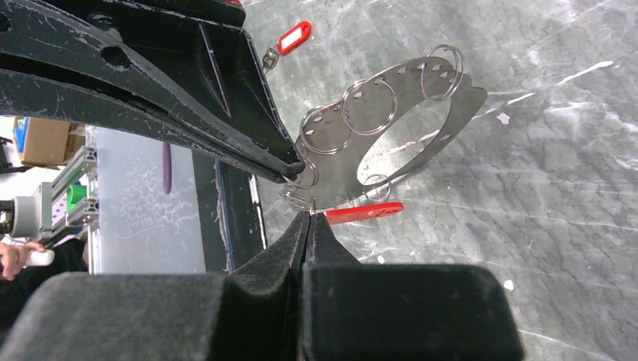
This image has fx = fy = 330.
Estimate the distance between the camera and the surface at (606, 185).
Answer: 7.4 inches
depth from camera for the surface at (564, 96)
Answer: 8.0 inches
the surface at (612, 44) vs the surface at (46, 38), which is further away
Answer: the surface at (612, 44)
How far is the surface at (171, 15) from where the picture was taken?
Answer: 5.4 inches
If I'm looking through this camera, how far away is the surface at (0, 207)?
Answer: 31.9 inches
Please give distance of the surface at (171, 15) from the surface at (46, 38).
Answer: 1.8 inches
